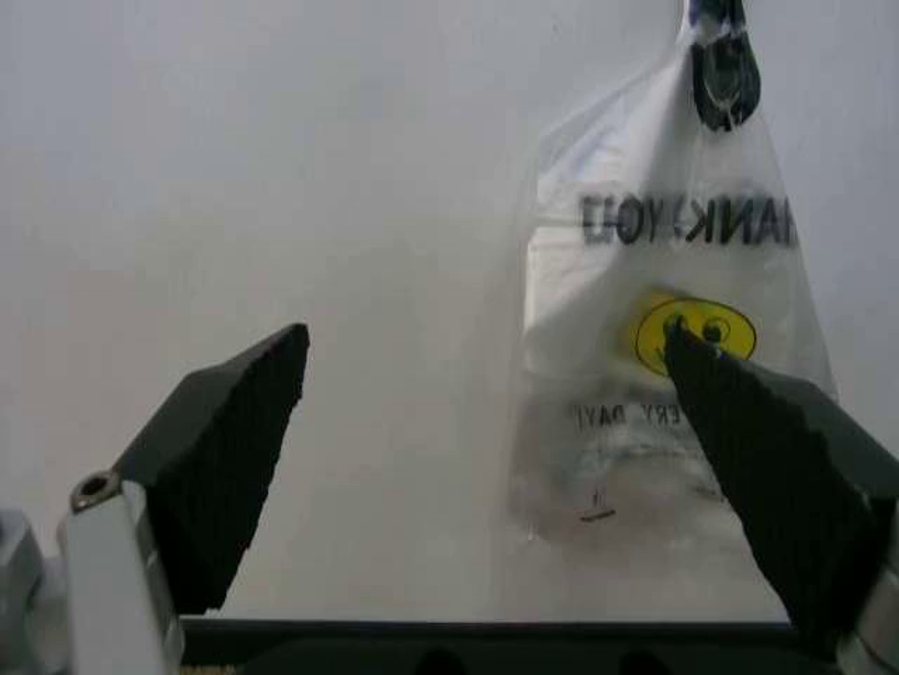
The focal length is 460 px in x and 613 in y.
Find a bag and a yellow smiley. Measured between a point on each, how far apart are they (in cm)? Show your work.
Bag: at (660, 217), depth ≈ 40.7 cm
Yellow smiley: at (717, 322), depth ≈ 42.5 cm
Difference across the image ≈ 9.3 cm
Depth difference = 42.5 − 40.7 = 1.8 cm
Straight-line distance = √(difference across the image² + depth difference²) = √(9.3² + 1.8²) = 9.5 cm
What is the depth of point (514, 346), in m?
0.46
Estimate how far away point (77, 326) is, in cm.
41.8
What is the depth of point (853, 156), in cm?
44.1
